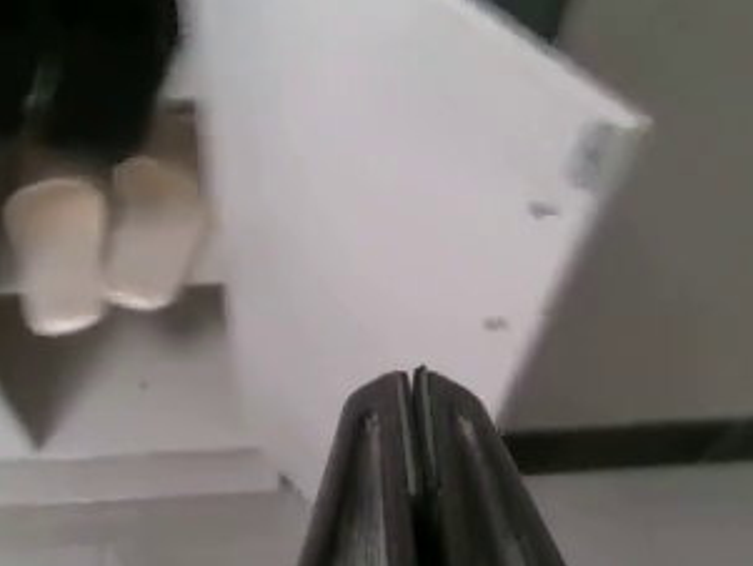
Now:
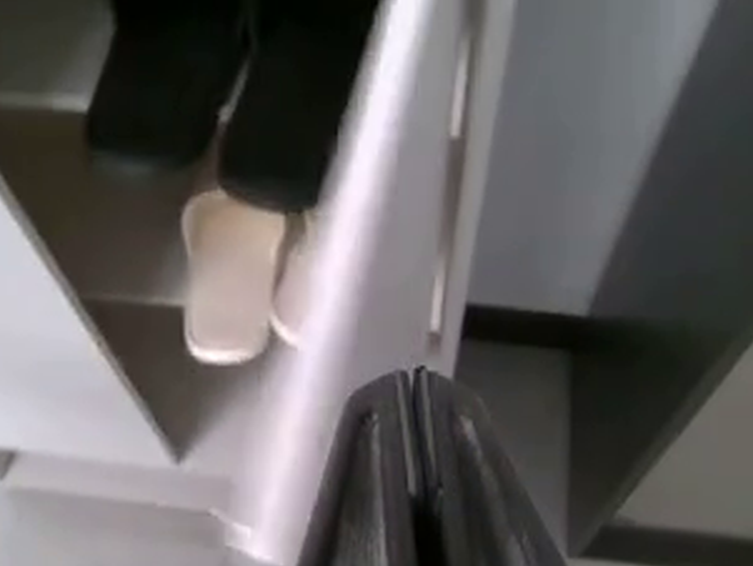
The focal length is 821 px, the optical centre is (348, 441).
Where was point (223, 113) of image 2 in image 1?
[32, 100]
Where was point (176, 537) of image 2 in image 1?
[47, 533]
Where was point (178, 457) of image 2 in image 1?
[38, 444]
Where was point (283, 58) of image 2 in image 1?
[80, 49]
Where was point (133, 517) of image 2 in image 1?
[1, 522]
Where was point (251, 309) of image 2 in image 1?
[86, 283]
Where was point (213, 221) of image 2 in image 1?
[38, 214]
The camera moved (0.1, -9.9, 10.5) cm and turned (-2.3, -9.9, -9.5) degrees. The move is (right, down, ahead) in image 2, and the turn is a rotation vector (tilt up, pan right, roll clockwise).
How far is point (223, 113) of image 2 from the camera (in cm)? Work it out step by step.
In image 1: (32, 100)
Lens distortion: small
Without the rotation = (32, 100) rotated by (2.3, 9.9, 9.5) degrees = (242, 42)
Shift in y = 42 - 113 = -71 px
Pixels from centre = 42 - 441 = -399 px
Depth = (focal length * move down - pixels from centre * move ahead) / shift = (821 * (-9.9) - (-399) * 10.5) / (-71) = (-8127.9 - (-4189.5)) / (-71) = -3938.4 / (-71) = 55.5 cm
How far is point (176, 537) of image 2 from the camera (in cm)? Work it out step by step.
In image 1: (47, 533)
Lens distortion: small
Without the rotation = (47, 533) rotated by (2.3, 9.9, 9.5) degrees = (192, 459)
Shift in y = 459 - 537 = -78 px
Pixels from centre = 459 - 441 = 18 px
Depth = (focal length * move down - pixels from centre * move ahead) / shift = (821 * (-9.9) - 18 * 10.5) / (-78) = (-8127.9 - 189) / (-78) = -8316.9 / (-78) = 106.6 cm
